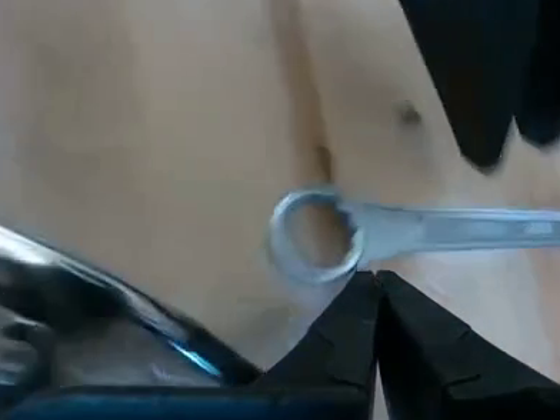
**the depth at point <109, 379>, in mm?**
~88mm

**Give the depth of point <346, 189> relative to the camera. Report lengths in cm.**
~11.8cm

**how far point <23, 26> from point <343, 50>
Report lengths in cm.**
~7.6cm

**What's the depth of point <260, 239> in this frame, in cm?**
~10.7cm

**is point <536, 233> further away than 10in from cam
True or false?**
false

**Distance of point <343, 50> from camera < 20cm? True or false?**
true

